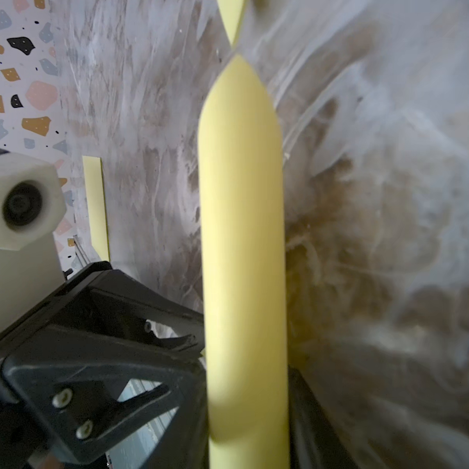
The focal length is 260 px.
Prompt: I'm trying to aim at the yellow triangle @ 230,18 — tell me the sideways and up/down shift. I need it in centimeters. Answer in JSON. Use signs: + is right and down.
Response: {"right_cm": -0.8, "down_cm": -10.8}

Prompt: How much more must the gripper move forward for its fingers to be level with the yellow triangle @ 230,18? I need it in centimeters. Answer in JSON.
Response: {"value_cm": 4.5}

